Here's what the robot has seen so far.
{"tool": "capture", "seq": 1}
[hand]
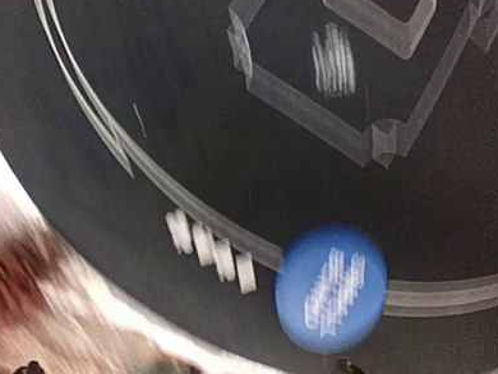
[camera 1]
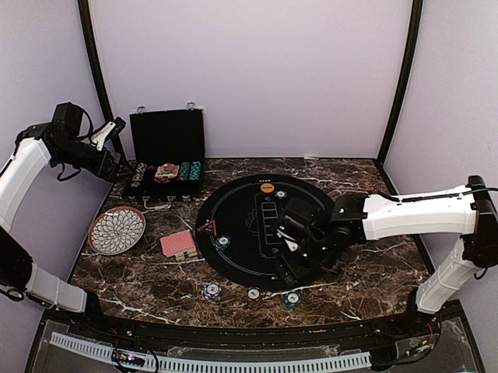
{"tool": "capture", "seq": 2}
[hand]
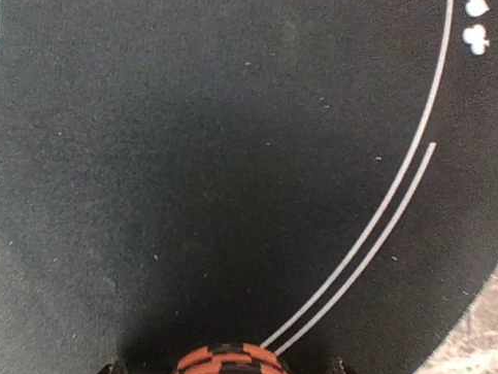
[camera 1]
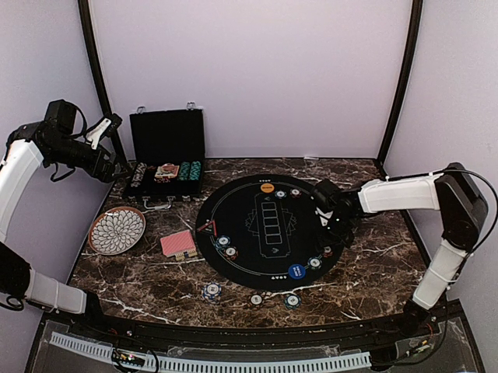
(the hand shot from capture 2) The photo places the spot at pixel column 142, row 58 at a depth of 7.8 cm.
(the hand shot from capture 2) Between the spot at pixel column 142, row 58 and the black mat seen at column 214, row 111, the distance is 2.2 cm.
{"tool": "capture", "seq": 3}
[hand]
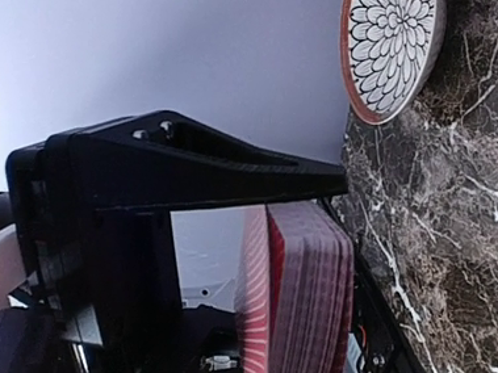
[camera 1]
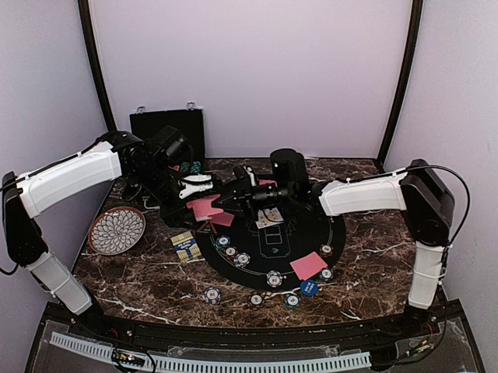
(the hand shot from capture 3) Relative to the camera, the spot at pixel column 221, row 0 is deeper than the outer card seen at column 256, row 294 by 39.7 cm.
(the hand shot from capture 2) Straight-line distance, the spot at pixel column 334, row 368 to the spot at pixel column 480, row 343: 6.6 cm.
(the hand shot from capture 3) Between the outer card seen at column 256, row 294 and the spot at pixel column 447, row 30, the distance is 31.4 cm.
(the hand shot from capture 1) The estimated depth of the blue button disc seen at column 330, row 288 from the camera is 17.7 cm.
